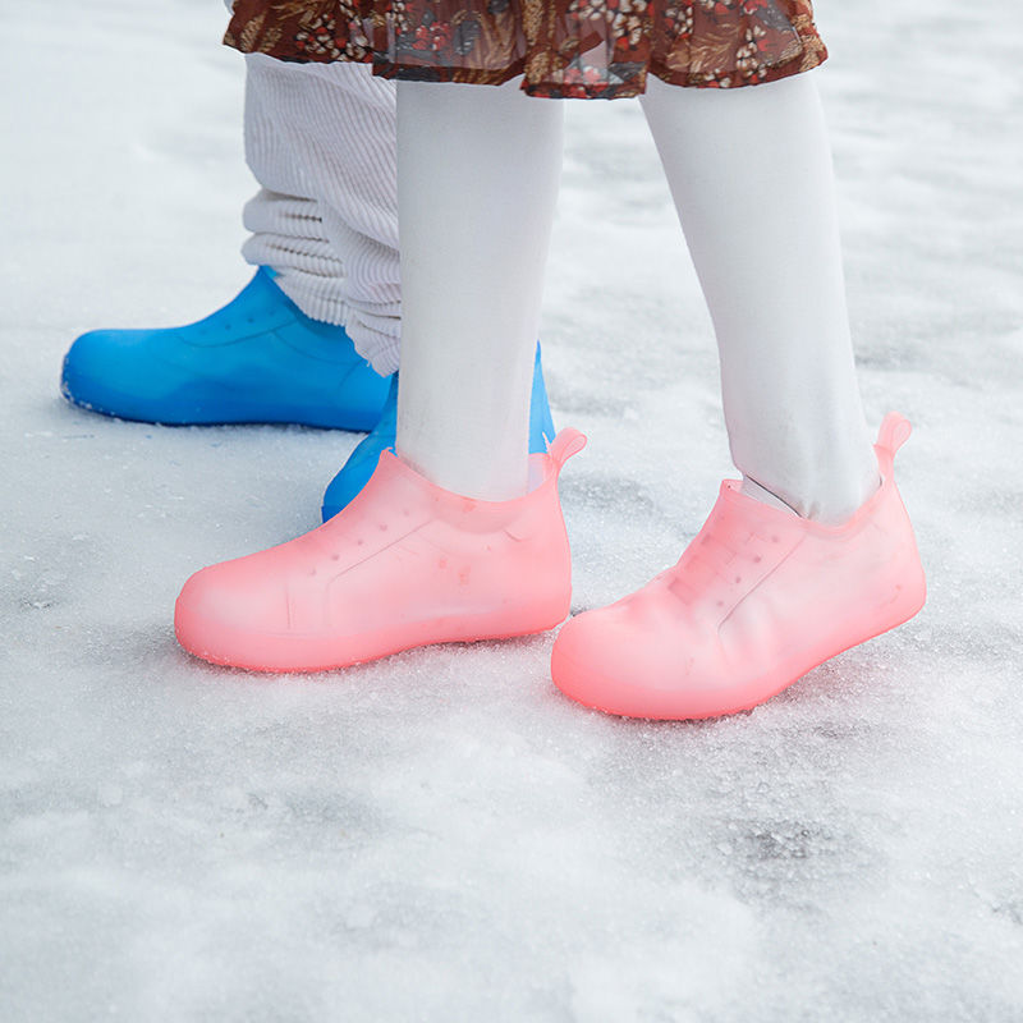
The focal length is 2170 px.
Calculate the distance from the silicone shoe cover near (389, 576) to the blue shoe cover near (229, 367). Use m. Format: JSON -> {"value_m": 0.389}
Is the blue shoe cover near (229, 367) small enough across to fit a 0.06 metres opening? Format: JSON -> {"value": false}
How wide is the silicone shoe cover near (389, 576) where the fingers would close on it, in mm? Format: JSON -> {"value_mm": 118}
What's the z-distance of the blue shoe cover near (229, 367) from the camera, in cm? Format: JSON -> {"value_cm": 167.8}
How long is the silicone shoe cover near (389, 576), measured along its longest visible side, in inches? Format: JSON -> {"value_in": 9.7}
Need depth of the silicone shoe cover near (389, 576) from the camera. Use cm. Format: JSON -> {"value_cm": 134.8}
